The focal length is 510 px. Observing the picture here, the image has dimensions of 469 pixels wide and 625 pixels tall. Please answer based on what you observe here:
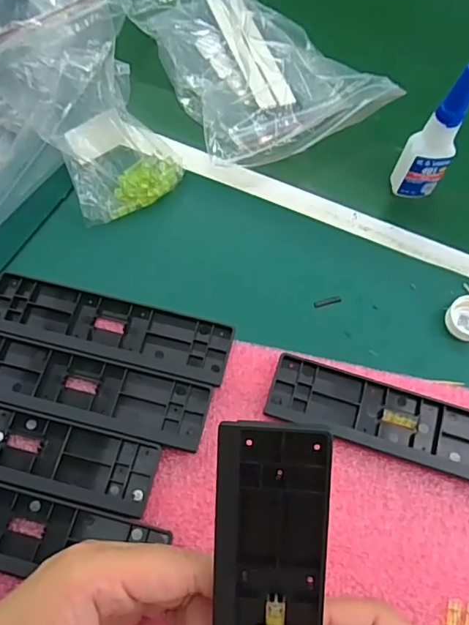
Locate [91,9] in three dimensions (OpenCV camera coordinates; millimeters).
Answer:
(-93, -197, 344)

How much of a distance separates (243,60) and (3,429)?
37.8cm

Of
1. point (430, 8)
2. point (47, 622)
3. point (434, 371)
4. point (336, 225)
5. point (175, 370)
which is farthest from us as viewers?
point (430, 8)

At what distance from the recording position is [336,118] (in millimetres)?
447

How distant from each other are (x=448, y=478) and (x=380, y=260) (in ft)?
0.544

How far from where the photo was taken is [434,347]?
361mm

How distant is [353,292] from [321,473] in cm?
21.2

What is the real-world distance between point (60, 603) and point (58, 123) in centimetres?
32.7

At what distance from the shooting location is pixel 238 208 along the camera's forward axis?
1.336 ft

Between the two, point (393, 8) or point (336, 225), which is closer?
point (336, 225)

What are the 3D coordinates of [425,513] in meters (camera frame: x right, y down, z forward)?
(0.111, 0.117, 0.293)

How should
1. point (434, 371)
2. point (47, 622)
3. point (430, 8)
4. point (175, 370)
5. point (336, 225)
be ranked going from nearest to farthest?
point (47, 622) < point (175, 370) < point (434, 371) < point (336, 225) < point (430, 8)

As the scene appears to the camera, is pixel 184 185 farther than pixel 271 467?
Yes

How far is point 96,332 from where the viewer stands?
32.7cm

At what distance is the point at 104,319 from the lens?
1.087 ft

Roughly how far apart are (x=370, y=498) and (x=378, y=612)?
93mm

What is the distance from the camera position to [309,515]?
0.616 feet

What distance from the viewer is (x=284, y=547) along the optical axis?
0.623 ft

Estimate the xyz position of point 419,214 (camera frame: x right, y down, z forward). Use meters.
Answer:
(0.161, -0.084, 0.456)

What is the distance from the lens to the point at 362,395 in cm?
31.7

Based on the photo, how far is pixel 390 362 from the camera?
0.354m

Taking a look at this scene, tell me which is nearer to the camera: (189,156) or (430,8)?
(189,156)

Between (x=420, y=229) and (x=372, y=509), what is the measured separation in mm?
263
